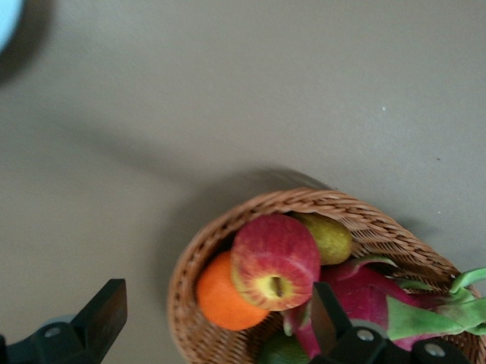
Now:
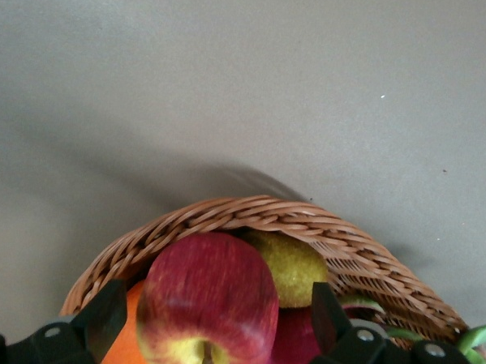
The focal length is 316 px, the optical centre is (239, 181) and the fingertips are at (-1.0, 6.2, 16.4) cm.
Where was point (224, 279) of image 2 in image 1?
[286, 238]
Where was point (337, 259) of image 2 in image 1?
[358, 230]
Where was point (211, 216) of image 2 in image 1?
[269, 205]
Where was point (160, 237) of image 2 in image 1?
[236, 221]
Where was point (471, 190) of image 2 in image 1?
[462, 172]
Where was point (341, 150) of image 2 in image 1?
[355, 150]
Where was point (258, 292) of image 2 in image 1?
[307, 245]
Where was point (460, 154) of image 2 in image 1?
[450, 145]
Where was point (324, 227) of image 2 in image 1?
[347, 206]
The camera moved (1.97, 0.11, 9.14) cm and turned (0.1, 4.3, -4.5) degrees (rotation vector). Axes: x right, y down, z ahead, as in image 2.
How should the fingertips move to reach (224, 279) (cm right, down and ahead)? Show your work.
Same point in image 1: (286, 238)
Lens distortion: small
Without the rotation = (286, 238) rotated by (-0.1, -4.3, 4.5) degrees = (257, 241)
Shift in y = 241 - 279 = -38 px
Pixels from centre = 241 - 181 = 60 px
Depth = (focal length * move down - pixels from centre * move ahead) / shift = (316 * 0.11 - 60 * 9.14) / (-38) = (34.76 - 548.4) / (-38) = -513.64 / (-38) = 13.5 cm
Right of the camera = (x - centre x) * depth / focal length = (224 - 239) * 13.5 / 316 = -0.6 cm
Down from the camera = (y - centre y) * depth / focal length = (279 - 181) * 13.5 / 316 = 4.2 cm
Offset = (right, down, depth) - fingertips = (-0.6, 4.2, 13.5) - (-1.0, 6.2, 16.4) = (0.4, -2.0, -2.9) cm
Between the fingers? no
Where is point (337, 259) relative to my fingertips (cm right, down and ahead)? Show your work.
Same point in image 1: (358, 230)
Lens distortion: small
Without the rotation = (358, 230) rotated by (-0.1, -4.3, 4.5) degrees = (328, 237)
Shift in y = 237 - 259 = -22 px
Pixels from centre = 237 - 181 = 56 px
Depth = (focal length * move down - pixels from centre * move ahead) / shift = (316 * 0.11 - 56 * 9.14) / (-22) = (34.76 - 511.84) / (-22) = -477.08 / (-22) = 21.7 cm
Right of the camera = (x - centre x) * depth / focal length = (337 - 239) * 21.7 / 316 = 6.7 cm
Down from the camera = (y - centre y) * depth / focal length = (259 - 181) * 21.7 / 316 = 5.4 cm
Offset = (right, down, depth) - fingertips = (6.7, 5.4, 21.7) - (-1.0, 6.2, 16.4) = (7.7, -0.8, 5.3) cm
Between the fingers? no
